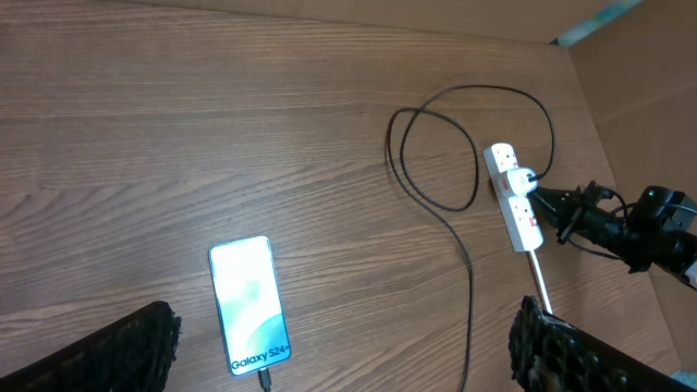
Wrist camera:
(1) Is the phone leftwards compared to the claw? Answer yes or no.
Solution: Yes
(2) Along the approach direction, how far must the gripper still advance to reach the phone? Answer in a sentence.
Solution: It's 279 millimeters.
